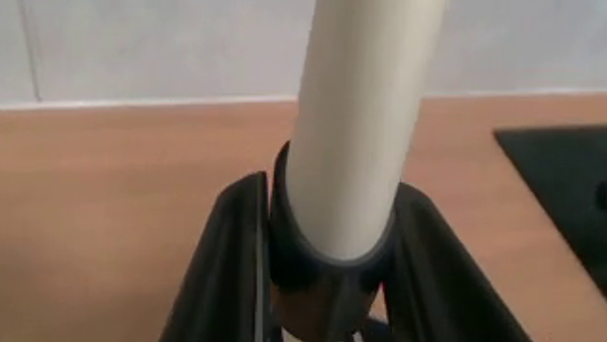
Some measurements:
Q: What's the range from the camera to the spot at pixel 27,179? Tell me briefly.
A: It's roughly 57.1 cm from the lens.
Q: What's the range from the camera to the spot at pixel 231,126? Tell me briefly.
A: It's roughly 68.8 cm from the lens.
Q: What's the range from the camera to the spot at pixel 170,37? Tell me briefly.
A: It's roughly 66.0 cm from the lens.
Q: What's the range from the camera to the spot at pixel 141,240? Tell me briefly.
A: It's roughly 54.8 cm from the lens.
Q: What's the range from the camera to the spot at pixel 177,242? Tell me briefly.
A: It's roughly 55.4 cm from the lens.
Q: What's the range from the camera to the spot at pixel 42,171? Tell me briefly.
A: It's roughly 58.2 cm from the lens.
